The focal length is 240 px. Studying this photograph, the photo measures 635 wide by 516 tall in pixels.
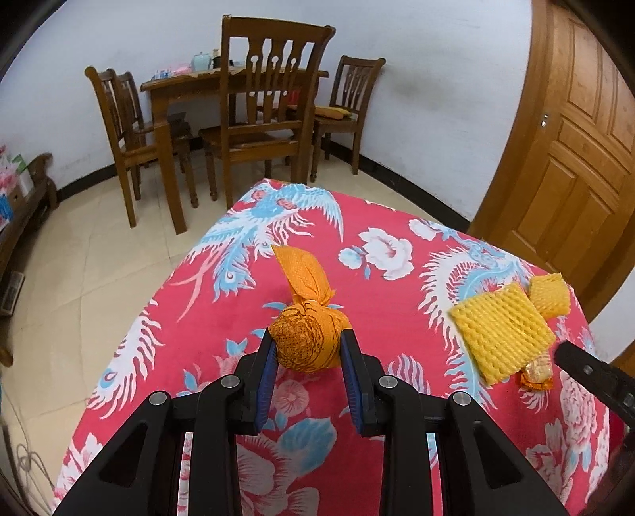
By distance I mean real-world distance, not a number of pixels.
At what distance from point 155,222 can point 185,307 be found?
4.162 feet

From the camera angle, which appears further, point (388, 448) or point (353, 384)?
point (353, 384)

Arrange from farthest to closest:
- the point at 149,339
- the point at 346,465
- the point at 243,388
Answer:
the point at 149,339 > the point at 346,465 > the point at 243,388

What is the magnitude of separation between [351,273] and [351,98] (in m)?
1.75

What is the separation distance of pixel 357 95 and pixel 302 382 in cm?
181.1

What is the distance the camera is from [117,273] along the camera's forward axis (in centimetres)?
85.8

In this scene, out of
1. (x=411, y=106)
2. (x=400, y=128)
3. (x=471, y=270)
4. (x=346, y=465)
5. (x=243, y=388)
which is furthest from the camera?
(x=400, y=128)

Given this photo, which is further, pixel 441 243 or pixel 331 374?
pixel 441 243

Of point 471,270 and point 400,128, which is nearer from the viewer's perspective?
point 471,270

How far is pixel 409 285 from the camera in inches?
8.25

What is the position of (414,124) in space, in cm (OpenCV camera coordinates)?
(65.5, -94.3, 126.8)

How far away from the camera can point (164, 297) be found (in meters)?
0.17

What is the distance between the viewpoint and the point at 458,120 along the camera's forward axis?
101.7cm

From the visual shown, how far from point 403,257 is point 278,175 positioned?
4.817 ft

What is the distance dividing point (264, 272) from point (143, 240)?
1.16 metres

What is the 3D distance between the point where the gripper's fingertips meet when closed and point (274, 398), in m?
0.05

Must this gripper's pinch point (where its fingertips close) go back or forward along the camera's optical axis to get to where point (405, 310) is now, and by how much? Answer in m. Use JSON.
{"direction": "forward", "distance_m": 0.059}

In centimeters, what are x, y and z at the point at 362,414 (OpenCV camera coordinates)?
(1.6, 4.5, 6.7)

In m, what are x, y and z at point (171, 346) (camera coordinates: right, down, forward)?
(-0.096, 0.051, 0.143)

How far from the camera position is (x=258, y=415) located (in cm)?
6.9

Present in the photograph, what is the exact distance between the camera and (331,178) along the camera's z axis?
1.64 meters

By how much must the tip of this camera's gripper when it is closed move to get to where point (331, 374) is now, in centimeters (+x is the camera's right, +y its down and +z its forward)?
(1.3, 3.1, 1.6)

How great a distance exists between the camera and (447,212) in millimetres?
1341

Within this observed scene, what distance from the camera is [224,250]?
0.21 metres

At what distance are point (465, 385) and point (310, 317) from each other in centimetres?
13.6

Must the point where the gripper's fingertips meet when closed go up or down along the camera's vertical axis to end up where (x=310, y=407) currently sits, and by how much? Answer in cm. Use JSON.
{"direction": "down", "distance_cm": 4.6}

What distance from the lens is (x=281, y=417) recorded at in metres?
0.12
